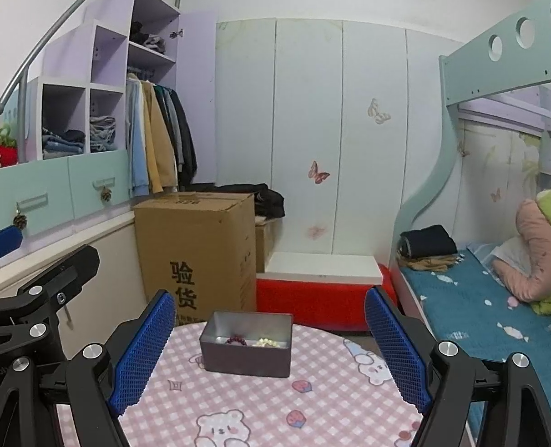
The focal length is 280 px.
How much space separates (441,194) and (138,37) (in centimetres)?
199.0

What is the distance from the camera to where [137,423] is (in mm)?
290

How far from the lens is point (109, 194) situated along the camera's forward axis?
1025 mm

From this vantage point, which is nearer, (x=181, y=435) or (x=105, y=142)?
(x=181, y=435)

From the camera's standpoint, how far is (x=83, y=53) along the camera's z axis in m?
0.793

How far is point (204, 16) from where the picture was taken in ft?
4.515

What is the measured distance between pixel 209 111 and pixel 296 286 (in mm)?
1130

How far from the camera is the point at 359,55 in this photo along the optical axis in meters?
1.396

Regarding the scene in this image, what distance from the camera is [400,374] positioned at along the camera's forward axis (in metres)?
0.080

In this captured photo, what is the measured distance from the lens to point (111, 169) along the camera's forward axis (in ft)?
3.460

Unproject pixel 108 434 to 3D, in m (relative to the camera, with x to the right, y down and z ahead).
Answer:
(-0.039, 0.051, 0.044)

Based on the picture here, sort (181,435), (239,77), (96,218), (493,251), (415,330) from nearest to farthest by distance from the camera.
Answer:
(415,330) → (181,435) → (96,218) → (493,251) → (239,77)

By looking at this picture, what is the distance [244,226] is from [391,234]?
1004mm

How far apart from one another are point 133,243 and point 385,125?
147.0 centimetres

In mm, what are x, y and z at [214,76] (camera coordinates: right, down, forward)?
(-374, -916, 1554)

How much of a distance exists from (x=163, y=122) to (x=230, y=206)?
622 mm

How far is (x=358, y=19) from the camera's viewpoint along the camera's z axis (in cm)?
132.7

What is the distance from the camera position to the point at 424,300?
43.87 inches

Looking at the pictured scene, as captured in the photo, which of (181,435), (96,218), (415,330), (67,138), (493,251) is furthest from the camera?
(493,251)

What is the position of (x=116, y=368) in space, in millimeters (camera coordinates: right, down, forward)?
(-48, 45, 68)

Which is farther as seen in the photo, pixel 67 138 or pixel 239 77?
pixel 239 77

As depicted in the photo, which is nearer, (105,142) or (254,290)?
(105,142)

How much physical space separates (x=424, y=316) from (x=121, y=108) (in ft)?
5.388
